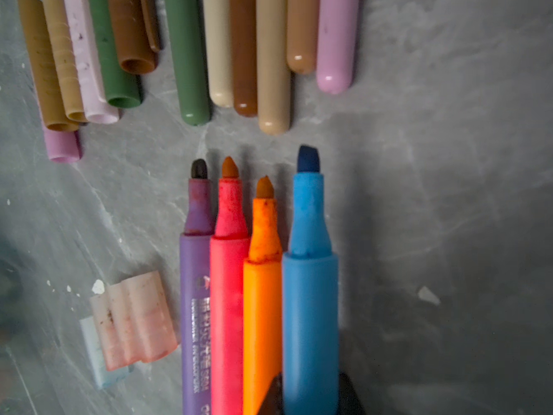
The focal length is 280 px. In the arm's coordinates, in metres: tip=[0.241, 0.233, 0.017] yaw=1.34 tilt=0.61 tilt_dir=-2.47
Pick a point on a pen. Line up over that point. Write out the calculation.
Pen: at (231, 238)
Spot straight below the gripper: (316, 375)
Gap right in the image ≈ -0.026 m
Gap up in the image ≈ 0.046 m
Image right, in the arm's axes = (cos(yaw), sin(yaw)) = (cos(1.34), sin(1.34)) = (0.229, 0.973)
Image up, in the arm's axes = (-sin(yaw), cos(yaw)) = (-0.973, 0.229)
Move = gap right × image right + gap up × image up = -0.026 × (0.229, 0.973) + 0.046 × (-0.973, 0.229) = (-0.051, -0.015) m
Goal = tip + move = (0.241, 0.233) + (-0.051, -0.015) = (0.190, 0.218) m
Distance to move = √((-0.051)² + (-0.015)²) = 0.053 m
Lined up to begin with (within 0.02 m)? 0.053 ≥ 0.02, so no
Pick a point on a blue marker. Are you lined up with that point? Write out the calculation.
Blue marker: at (309, 260)
Spot straight below the gripper: (316, 375)
Gap right in the image ≈ 0.010 m (measured parallel to the ground, though from here the point appears left of the landing spot)
Gap up in the image ≈ 0.044 m
Image right, in the arm's axes = (cos(yaw), sin(yaw)) = (cos(1.34), sin(1.34)) = (0.229, 0.973)
Image up, in the arm's axes = (-sin(yaw), cos(yaw)) = (-0.973, 0.229)
Move = gap right × image right + gap up × image up = 0.010 × (0.229, 0.973) + 0.044 × (-0.973, 0.229) = (-0.041, 0.020) m
Goal = tip + move = (0.241, 0.233) + (-0.041, 0.020) = (0.200, 0.253) m
Distance to move = √((-0.041)² + 0.020²) = 0.046 m
Lined up (within 0.02 m)? 0.046 ≥ 0.02, so no
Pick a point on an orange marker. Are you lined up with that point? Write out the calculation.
Orange marker: at (261, 265)
Spot straight below the gripper: (316, 375)
Gap right in the image ≈ -0.012 m
Gap up in the image ≈ 0.039 m
Image right, in the arm's axes = (cos(yaw), sin(yaw)) = (cos(1.34), sin(1.34)) = (0.229, 0.973)
Image up, in the arm's axes = (-sin(yaw), cos(yaw)) = (-0.973, 0.229)
Move = gap right × image right + gap up × image up = -0.012 × (0.229, 0.973) + 0.039 × (-0.973, 0.229) = (-0.041, -0.003) m
Goal = tip + move = (0.241, 0.233) + (-0.041, -0.003) = (0.200, 0.230) m
Distance to move = √((-0.041)² + (-0.003)²) = 0.041 m
Lined up (within 0.02 m)? 0.041 ≥ 0.02, so no
